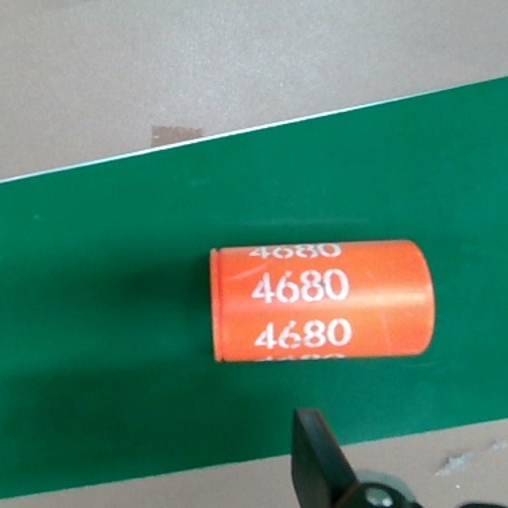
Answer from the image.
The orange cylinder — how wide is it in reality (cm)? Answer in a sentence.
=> The span of the orange cylinder from edge to edge is 4.1cm.
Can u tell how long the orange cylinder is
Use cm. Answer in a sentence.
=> In the real world, the longest dimension of the orange cylinder is about 7.7cm.
